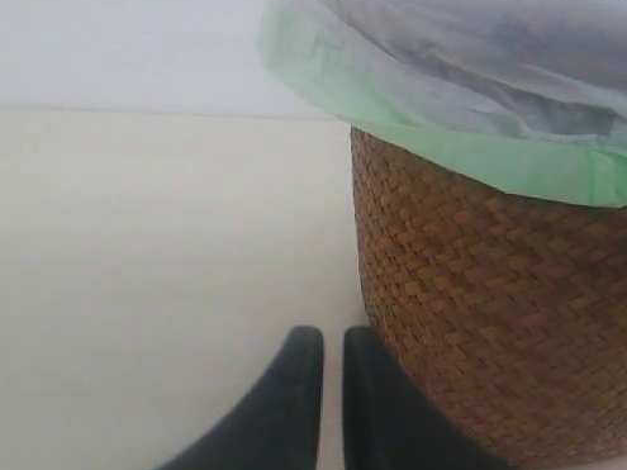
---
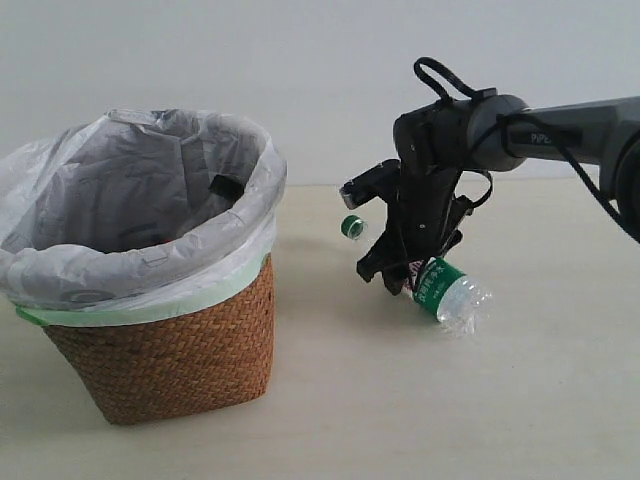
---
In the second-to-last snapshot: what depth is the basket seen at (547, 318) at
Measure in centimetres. 24.2 cm.
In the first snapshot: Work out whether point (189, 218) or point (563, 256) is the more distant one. Point (189, 218).
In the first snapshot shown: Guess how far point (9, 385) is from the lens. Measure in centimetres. 35.7 cm.
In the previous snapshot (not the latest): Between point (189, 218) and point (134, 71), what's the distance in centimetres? 21.8 cm.
